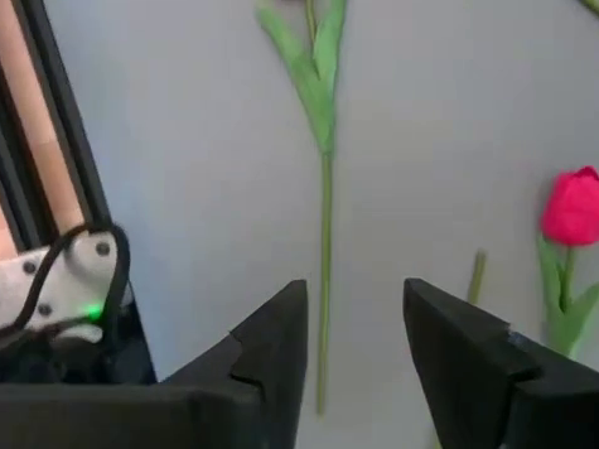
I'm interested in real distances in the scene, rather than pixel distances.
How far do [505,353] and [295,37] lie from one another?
0.796ft

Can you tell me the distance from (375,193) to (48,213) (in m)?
0.224

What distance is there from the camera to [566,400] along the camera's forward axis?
0.142ft

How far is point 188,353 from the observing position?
29.7cm

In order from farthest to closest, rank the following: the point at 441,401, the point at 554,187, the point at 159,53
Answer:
1. the point at 159,53
2. the point at 554,187
3. the point at 441,401

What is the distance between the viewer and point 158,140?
0.276m

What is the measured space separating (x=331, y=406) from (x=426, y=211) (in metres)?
0.156

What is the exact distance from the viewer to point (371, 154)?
26.9cm

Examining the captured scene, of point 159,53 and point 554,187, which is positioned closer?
point 554,187

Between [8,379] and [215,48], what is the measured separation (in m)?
0.212

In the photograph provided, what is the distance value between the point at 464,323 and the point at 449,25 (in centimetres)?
23.8

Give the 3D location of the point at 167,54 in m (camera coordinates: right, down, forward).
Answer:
(-0.086, -0.110, 0.269)

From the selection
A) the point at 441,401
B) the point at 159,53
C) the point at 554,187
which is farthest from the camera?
the point at 159,53

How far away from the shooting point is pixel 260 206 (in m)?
0.278

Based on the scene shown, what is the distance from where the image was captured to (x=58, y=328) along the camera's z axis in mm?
232

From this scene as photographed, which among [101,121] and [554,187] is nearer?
[554,187]

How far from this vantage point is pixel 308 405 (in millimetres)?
295

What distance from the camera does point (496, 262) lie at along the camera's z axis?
268 millimetres

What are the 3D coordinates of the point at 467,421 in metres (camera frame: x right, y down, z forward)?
(0.029, 0.034, 0.068)

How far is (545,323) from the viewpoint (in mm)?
266

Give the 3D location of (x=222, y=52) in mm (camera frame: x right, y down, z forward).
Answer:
(-49, -111, 267)

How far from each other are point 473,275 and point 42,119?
12.14 inches
